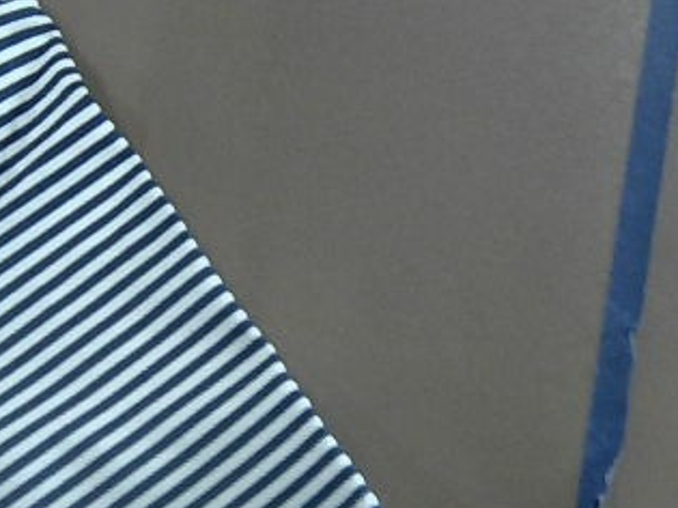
the surface at (573, 412) to the surface at (95, 416) straight line: 133 mm.
estimated 3D distance, the surface at (59, 367) to the surface at (627, 181): 169 mm.
the surface at (448, 410) z-depth: 273 mm.
the surface at (59, 367) depth: 289 mm.
range to the surface at (573, 412): 267 mm.
